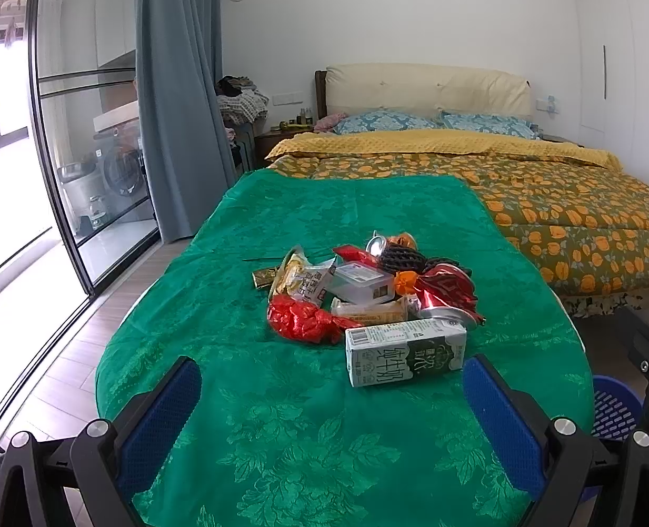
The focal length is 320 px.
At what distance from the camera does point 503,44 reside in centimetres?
188.9

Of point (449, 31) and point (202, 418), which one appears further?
point (449, 31)

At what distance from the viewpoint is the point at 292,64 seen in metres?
2.296

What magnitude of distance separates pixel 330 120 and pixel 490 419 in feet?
7.933

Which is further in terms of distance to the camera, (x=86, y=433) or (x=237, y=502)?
(x=237, y=502)

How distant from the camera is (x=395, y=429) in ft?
0.861

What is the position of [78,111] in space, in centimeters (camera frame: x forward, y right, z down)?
(194.8, -212.6, -133.3)

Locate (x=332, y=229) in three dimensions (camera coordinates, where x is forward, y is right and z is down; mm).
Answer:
(664, 16, -71)

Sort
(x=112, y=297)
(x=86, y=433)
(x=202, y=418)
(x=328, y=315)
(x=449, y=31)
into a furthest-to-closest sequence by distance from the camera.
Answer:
1. (x=449, y=31)
2. (x=112, y=297)
3. (x=328, y=315)
4. (x=202, y=418)
5. (x=86, y=433)

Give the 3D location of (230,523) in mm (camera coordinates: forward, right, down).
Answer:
(188, -77, 208)

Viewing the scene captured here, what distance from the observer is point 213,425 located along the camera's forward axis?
0.912ft

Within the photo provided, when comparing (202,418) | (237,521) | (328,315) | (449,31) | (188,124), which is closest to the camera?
(237,521)

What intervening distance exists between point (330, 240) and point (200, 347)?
32.4cm

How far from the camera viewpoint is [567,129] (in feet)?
6.892

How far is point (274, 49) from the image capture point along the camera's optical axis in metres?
2.243

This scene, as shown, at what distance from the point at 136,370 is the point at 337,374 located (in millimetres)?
253

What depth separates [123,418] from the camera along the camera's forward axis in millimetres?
71

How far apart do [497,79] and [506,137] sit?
3.605 feet

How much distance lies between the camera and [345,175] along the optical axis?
101.8cm

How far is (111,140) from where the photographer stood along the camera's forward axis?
206.5 cm

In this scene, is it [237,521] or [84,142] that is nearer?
[237,521]

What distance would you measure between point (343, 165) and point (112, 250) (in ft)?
5.312

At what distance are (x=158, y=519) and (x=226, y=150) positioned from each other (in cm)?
218.9
